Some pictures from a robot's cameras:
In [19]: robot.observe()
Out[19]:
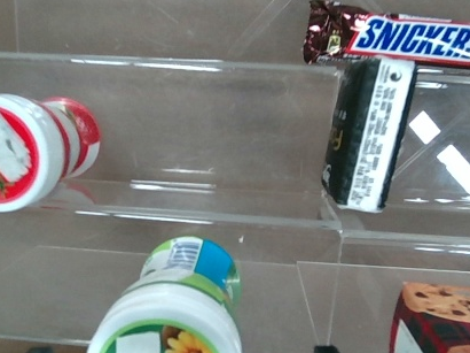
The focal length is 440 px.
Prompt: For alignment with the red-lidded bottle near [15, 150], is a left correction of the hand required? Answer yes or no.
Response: Yes.

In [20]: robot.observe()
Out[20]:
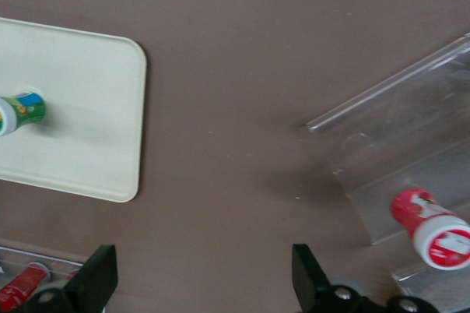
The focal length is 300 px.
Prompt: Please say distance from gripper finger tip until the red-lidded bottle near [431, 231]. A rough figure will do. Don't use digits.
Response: Twenty-six centimetres.

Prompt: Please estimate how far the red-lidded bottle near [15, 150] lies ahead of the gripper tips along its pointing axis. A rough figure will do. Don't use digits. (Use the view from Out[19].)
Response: Five centimetres.

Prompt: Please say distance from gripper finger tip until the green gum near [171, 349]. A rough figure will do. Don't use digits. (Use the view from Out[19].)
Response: One centimetre.

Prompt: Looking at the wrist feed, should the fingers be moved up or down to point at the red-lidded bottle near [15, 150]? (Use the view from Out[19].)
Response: Up.

